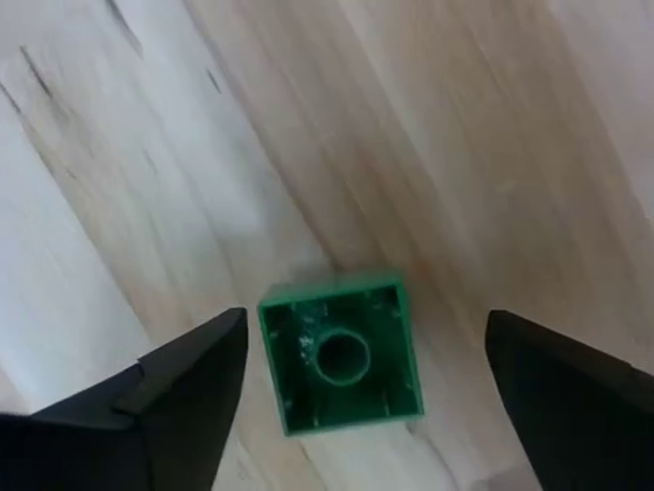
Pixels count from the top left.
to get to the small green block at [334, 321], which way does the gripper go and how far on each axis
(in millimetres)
9 mm to the left, 6 mm up, 8 mm back
